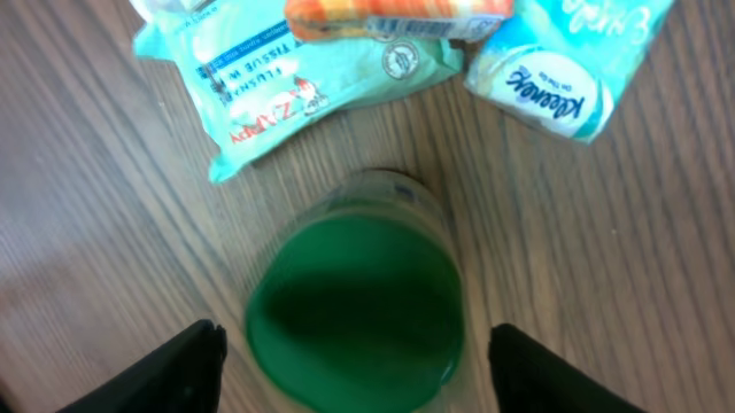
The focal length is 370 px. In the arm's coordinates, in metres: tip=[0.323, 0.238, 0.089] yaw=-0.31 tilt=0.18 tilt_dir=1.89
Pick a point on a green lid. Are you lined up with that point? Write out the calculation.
Green lid: pixel (356, 330)
Going straight down, the gripper lands at: (363, 341)
Offset right in the picture ≈ -0.001 m
Offset up in the picture ≈ 0.004 m
Picture right, in the arm's axes = (cos(yaw), sin(yaw)) = (cos(-0.31), sin(-0.31)) = (0.952, -0.305)
Picture up, in the arm's axes = (-sin(yaw), cos(yaw)) = (0.305, 0.952)
Move = offset right * picture right + offset up * picture up = -0.001 * (0.952, -0.305) + 0.004 * (0.305, 0.952) = (0.000, 0.004) m
Goal = tip + move = (0.323, 0.238) + (0.000, 0.004) = (0.323, 0.242) m
Distance to move = sqrt(0.000^2 + 0.004^2) = 0.004 m
Lined up (within 0.02 m)? 0.004 < 0.02, so yes
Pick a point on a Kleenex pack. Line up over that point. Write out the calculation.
Kleenex pack: pixel (555, 67)
Going straight down, the gripper lands at: (363, 341)
Offset right in the picture ≈ 0.061 m
Offset up in the picture ≈ 0.071 m
Picture right, in the arm's axes = (cos(yaw), sin(yaw)) = (cos(-0.31), sin(-0.31)) = (0.952, -0.305)
Picture up, in the arm's axes = (-sin(yaw), cos(yaw)) = (0.305, 0.952)
Move = offset right * picture right + offset up * picture up = 0.061 * (0.952, -0.305) + 0.071 * (0.305, 0.952) = (0.080, 0.049) m
Goal = tip + move = (0.323, 0.238) + (0.080, 0.049) = (0.403, 0.287) m
Distance to move = sqrt(0.080^2 + 0.049^2) = 0.094 m
Lined up before moving (within 0.02 m)? 0.094 >= 0.02, so no
